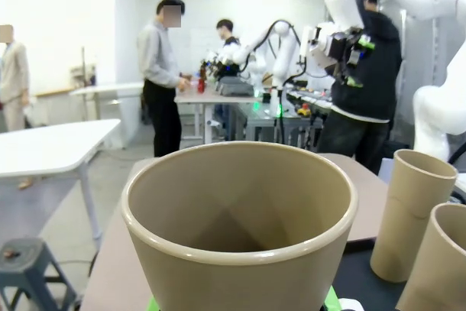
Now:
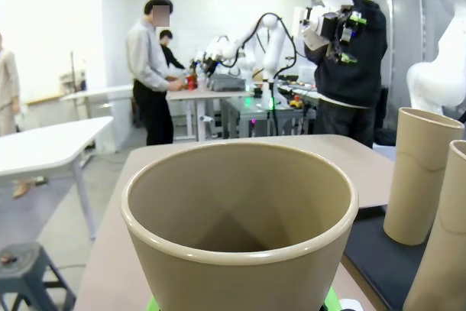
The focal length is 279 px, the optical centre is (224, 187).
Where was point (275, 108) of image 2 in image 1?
[282, 115]
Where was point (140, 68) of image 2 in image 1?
[150, 66]
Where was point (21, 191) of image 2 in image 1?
[26, 183]
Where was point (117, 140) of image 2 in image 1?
[124, 136]
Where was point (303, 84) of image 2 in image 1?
[312, 91]
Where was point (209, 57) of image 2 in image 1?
[219, 61]
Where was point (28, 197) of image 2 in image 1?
[33, 189]
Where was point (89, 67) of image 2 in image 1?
[100, 63]
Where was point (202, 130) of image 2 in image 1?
[209, 133]
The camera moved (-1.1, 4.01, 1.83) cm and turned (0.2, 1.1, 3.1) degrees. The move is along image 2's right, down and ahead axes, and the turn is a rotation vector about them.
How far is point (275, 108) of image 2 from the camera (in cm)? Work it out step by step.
In image 1: (282, 115)
Lens distortion: small
Without the rotation = (282, 115) rotated by (-0.2, -1.1, -3.1) degrees = (272, 113)
Disparity in y = 113 - 108 = 5 px, too small to triangulate
Depth: about 194.6 cm
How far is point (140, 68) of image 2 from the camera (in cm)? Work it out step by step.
In image 1: (150, 66)
Lens distortion: too large to triangulate
Depth: about 181.2 cm
